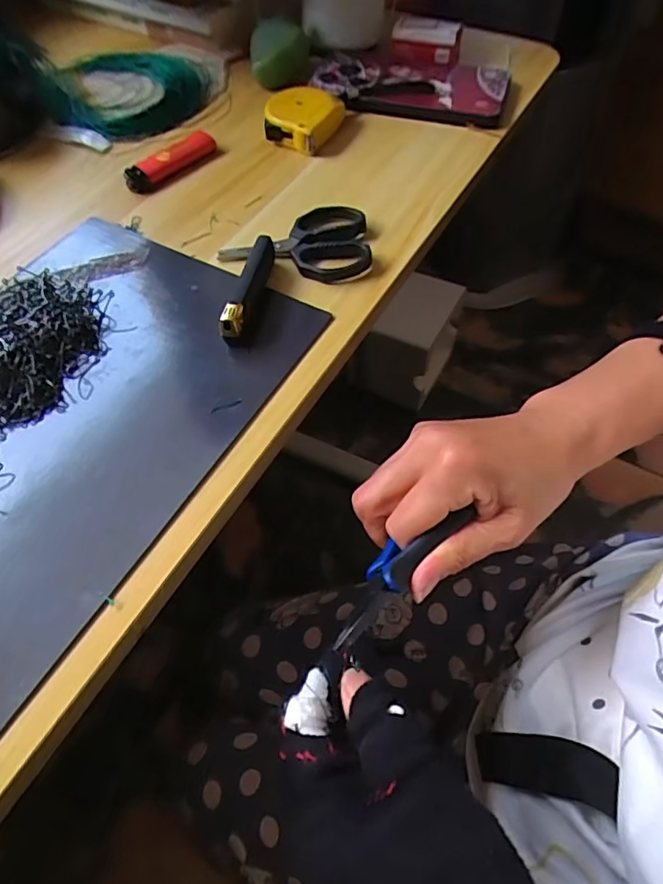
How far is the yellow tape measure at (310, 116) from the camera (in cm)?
42.4
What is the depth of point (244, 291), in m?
0.318
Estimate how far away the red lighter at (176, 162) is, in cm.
40.6
